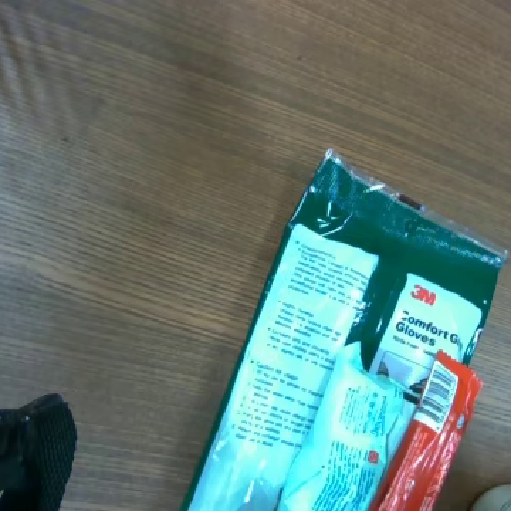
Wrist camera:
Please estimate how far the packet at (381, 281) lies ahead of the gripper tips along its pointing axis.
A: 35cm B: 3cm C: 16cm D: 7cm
C: 16cm
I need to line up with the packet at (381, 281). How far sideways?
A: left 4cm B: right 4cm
B: right 4cm
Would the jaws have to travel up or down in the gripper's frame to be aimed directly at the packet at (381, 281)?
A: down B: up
A: down
